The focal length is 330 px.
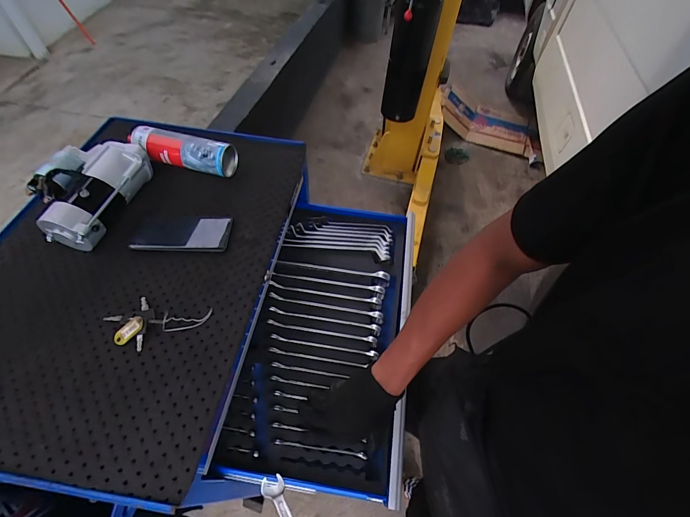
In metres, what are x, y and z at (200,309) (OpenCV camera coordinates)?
(-0.228, 0.081, 0.529)

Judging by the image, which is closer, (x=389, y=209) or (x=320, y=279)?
(x=320, y=279)

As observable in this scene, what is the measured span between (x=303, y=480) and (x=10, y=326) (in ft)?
1.65

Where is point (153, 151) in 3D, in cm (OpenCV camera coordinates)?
(-38.7, -21.8, 67.9)

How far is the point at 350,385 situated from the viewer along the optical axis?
1.806 feet

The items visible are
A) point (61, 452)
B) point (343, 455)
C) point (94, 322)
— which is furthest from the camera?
point (343, 455)

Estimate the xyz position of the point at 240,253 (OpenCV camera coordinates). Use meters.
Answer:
(-0.182, -0.008, 0.586)

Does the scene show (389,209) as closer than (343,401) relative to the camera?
No

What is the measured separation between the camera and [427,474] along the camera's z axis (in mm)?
497

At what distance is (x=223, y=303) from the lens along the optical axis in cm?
53.6

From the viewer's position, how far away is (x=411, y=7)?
1.51 meters

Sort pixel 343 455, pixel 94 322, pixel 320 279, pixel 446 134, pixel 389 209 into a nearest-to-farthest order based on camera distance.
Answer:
pixel 94 322 → pixel 343 455 → pixel 320 279 → pixel 389 209 → pixel 446 134

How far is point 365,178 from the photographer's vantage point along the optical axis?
86.19 inches

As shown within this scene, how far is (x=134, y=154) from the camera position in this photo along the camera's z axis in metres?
0.61

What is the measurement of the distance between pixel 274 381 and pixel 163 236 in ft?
1.08

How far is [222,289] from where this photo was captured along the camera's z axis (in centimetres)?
55.0

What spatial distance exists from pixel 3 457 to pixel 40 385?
8.3 cm

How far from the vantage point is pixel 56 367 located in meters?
0.47

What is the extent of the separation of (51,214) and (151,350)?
0.28 m

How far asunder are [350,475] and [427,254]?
1.48 m

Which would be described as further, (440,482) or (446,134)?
(446,134)

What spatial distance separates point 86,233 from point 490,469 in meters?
0.68

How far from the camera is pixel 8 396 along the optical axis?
439 mm
